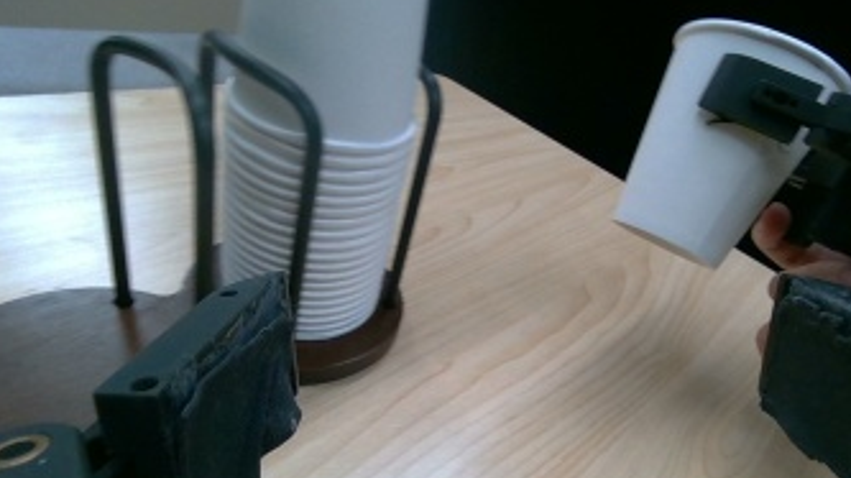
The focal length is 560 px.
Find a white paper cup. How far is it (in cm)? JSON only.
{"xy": [709, 172], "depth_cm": 23.3}
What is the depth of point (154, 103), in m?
0.414
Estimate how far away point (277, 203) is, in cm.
21.2
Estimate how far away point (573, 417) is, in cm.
28.0
